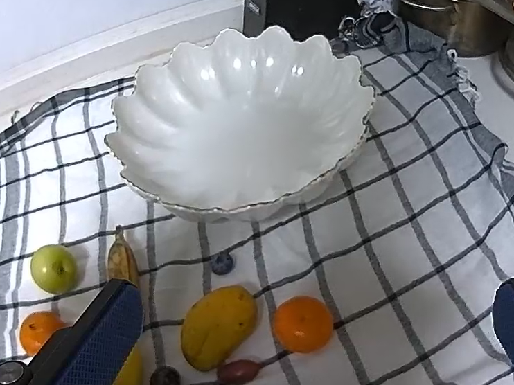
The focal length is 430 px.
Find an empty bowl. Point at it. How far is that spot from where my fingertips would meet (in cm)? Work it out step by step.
Where the fingertips would meet: pixel (320, 274), depth ≈ 12.9 cm
Empty bowl: pixel (241, 123), depth ≈ 50.0 cm
Forward = object depth − fingertip depth = 50.0 − 12.9 = 37.1 cm
Right of the fingertips ≈ -9.1 cm
Down from the fingertips ≈ -7.6 cm
Distance = √(forward² + right² + down²) = √(37.1² + (-9.1)² + (-7.6)²) = 38.9 cm
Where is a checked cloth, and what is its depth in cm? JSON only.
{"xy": [380, 234], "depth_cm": 39.9}
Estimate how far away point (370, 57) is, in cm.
59.1
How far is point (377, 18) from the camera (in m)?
0.58
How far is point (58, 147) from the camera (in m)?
0.49
